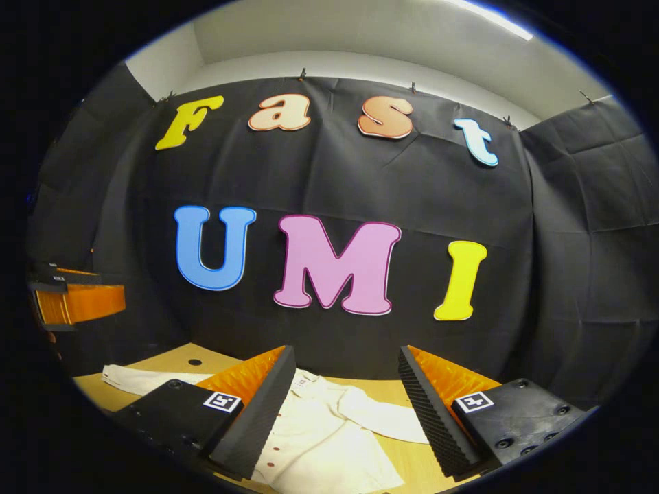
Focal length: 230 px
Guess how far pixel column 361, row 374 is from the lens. 0.649 m.
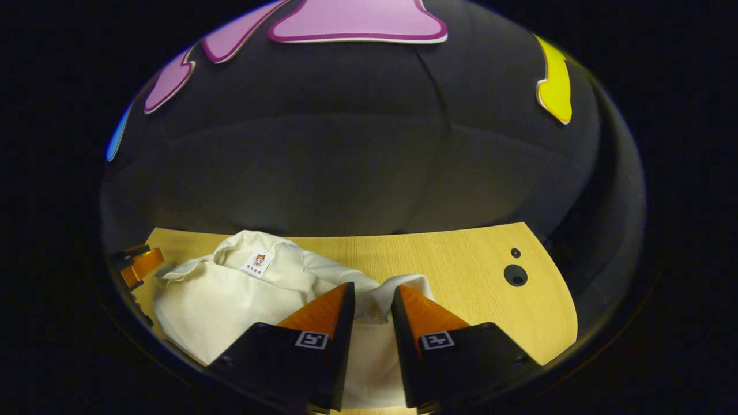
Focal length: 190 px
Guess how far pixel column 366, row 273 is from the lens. 0.267 m.
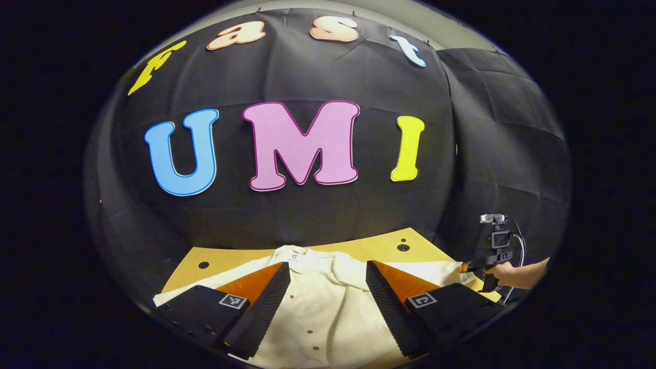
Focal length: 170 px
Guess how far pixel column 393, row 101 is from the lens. 0.473 m.
